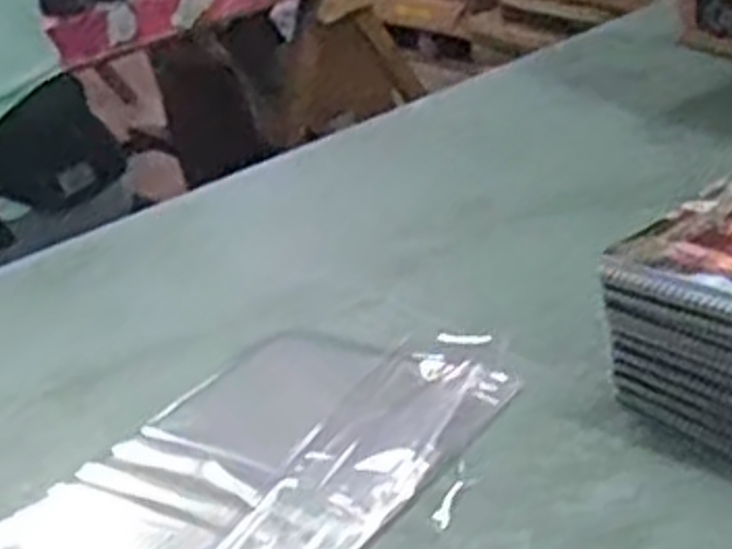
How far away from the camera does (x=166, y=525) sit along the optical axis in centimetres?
83.3

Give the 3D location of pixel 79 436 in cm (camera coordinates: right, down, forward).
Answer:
(-22.3, 13.0, 99.8)

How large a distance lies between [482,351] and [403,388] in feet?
0.220

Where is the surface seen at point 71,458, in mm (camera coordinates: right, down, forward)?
(-226, 146, 977)

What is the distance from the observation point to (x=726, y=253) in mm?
803

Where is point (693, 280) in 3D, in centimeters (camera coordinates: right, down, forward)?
(21.1, 0.4, 77.3)

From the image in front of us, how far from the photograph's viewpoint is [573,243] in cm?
113.6

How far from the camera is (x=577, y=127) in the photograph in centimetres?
133.8

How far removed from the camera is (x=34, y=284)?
3.747ft

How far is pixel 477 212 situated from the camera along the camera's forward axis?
123.1 cm

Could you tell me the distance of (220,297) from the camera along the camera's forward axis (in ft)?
3.680

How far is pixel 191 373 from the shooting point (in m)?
1.049

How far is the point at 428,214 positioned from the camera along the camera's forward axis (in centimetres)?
123.6
